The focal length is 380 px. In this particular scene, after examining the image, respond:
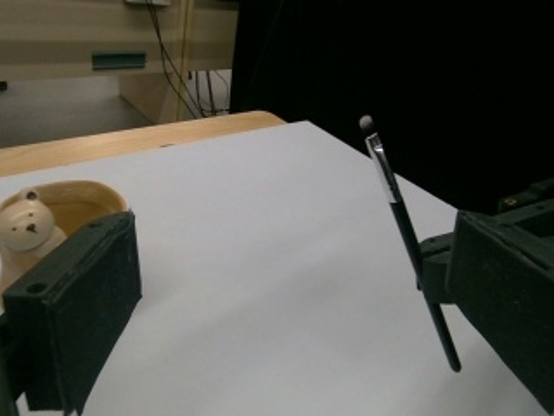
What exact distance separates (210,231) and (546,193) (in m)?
0.264

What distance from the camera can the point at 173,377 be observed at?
240 millimetres

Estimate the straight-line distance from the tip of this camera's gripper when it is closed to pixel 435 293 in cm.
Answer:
9.3

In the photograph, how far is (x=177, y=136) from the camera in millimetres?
545

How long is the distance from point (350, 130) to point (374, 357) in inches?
49.46

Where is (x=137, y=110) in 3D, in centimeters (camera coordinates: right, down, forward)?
(-73.5, -51.5, 193.5)

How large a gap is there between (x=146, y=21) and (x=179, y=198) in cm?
127.2

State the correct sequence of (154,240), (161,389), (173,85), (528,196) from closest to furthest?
(528,196) < (161,389) < (154,240) < (173,85)

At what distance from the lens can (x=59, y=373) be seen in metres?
0.061

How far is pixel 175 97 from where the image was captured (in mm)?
1670

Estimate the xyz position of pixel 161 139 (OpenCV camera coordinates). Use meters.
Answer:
(-0.165, -0.098, 0.530)

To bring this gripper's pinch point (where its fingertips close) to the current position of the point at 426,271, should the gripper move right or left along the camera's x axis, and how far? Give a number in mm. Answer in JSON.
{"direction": "right", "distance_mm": 63}

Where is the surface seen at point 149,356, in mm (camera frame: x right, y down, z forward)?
(-86, 100, 248)

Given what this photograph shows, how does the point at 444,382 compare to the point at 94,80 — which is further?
the point at 94,80

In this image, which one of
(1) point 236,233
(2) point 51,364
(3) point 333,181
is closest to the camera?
(2) point 51,364

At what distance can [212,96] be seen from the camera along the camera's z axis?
6.182 feet

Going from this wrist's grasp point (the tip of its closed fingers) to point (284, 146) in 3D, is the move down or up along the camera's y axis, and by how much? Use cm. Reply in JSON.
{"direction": "up", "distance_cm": 9.8}

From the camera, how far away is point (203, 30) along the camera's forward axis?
5.145ft

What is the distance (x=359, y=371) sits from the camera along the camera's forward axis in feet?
0.907

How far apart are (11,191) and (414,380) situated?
38.9 centimetres

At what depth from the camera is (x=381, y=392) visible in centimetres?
26.7

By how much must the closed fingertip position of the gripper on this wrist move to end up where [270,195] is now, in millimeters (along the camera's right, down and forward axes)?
(-11, -23, 328)

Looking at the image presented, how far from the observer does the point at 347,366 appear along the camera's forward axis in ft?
0.910

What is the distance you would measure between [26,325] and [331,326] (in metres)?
0.271

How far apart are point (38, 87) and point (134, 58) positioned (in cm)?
84.4

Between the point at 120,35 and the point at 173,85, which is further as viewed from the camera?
the point at 173,85

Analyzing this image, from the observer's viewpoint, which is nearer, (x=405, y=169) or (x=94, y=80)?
(x=405, y=169)
